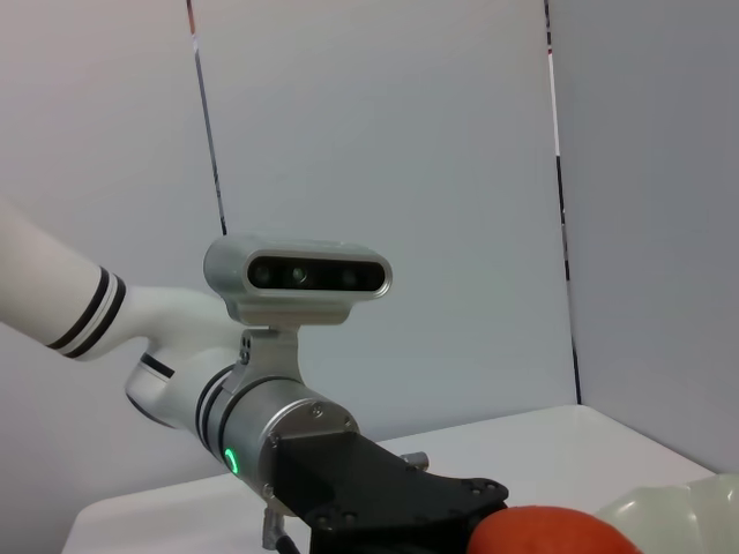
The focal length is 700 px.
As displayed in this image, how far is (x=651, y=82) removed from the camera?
0.667 m

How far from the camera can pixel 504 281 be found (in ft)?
2.821

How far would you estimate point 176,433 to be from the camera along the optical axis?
0.806 meters

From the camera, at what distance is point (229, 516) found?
68.8 cm

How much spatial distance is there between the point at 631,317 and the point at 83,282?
55.8 cm

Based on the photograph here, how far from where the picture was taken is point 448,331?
857 millimetres

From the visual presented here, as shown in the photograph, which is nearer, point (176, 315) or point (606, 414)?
point (176, 315)

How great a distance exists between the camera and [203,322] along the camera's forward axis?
47.2cm

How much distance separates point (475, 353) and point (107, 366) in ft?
1.405

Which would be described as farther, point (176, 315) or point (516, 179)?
point (516, 179)

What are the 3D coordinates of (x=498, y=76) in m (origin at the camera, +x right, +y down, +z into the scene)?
(0.142, -0.238, 0.826)

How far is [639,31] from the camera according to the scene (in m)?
0.672

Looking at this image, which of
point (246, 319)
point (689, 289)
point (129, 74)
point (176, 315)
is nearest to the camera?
point (246, 319)

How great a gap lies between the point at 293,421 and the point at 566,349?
625 mm

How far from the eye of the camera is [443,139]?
2.703 feet

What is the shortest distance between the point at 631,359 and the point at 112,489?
59.6 centimetres

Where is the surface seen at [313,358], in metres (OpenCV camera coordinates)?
(-0.076, 0.094, 0.833)

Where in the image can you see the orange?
(553,530)
